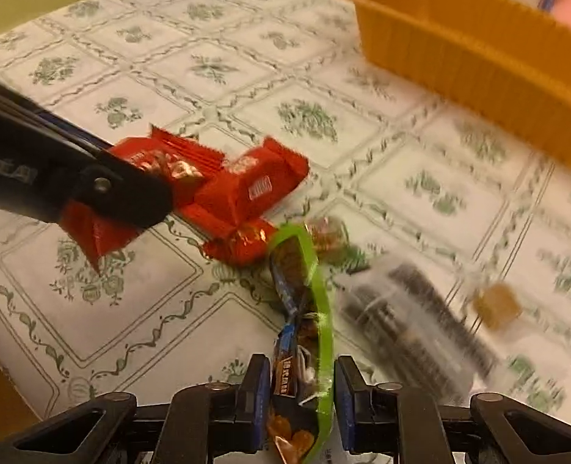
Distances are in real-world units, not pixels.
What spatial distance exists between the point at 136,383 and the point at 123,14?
38.1cm

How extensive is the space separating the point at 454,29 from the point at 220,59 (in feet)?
0.93

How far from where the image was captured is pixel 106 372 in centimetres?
16.9

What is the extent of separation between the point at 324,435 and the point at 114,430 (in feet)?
0.23

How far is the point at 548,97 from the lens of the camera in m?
0.29

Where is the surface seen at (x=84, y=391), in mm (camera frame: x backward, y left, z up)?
(-162, 81, -63)

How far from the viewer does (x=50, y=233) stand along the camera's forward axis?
0.21 metres

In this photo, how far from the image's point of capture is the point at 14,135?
8.4 cm

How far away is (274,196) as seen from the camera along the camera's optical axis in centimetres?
23.1

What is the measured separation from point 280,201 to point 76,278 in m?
0.11

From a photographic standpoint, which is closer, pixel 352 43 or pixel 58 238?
pixel 58 238

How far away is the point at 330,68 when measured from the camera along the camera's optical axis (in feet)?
1.19

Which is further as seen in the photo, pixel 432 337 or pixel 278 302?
pixel 278 302

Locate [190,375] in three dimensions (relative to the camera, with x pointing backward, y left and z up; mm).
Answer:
(-174, 38, -57)

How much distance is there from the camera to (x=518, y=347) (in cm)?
19.8

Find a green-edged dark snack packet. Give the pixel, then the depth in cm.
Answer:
(303, 318), 14.1 cm

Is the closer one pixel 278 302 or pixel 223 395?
pixel 223 395

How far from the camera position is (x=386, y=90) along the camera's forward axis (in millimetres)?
350
